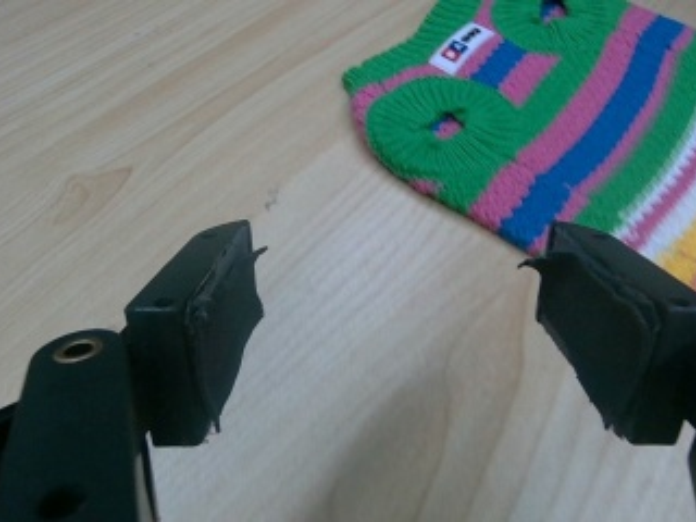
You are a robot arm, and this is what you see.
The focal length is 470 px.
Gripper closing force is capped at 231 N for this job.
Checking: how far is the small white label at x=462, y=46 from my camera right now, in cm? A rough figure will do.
About 23 cm.

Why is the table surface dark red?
It isn't; it's light wood-coloured.

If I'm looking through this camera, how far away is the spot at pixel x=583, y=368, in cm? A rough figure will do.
About 9 cm.

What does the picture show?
A striped, colourful knitted item lies on a light wood-grain surface, with two black gripper jaws in the foreground.

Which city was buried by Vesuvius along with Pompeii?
Herculaneum was also buried when Vesuvius erupted in AD 79.

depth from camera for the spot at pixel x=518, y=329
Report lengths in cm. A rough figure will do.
About 16 cm.

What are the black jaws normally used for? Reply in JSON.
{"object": "black gripper jaws", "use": "grasping and holding objects"}

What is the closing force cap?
231 N

